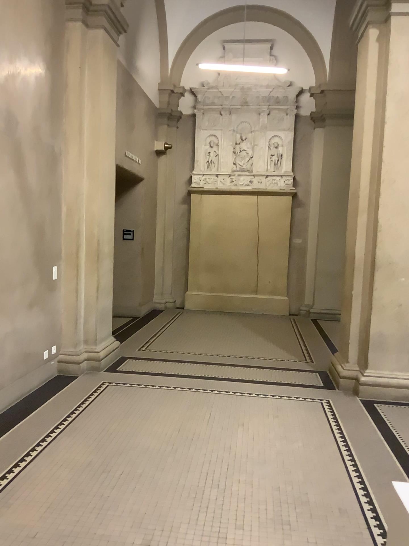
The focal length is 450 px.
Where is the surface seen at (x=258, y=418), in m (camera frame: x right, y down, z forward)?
(0.48, 1.35, 4.05)

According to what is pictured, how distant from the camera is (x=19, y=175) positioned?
4.14 m

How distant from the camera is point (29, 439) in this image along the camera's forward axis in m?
3.45

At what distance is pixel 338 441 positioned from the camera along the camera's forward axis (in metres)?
3.63

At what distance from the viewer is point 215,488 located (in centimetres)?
291

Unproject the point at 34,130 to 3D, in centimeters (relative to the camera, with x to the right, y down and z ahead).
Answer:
(-167, -135, 447)

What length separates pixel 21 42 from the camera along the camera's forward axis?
406 cm

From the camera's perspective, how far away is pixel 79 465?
3.13 meters

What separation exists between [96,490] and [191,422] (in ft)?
3.99

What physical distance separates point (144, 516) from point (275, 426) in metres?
1.60

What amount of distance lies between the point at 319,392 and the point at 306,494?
194 cm

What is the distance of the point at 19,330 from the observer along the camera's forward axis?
14.0 ft

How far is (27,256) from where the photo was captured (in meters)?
4.41

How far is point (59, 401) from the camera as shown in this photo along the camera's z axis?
13.9 ft

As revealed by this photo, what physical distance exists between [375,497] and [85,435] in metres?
2.15

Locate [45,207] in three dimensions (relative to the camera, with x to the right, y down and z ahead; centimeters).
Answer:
(-171, -65, 489)
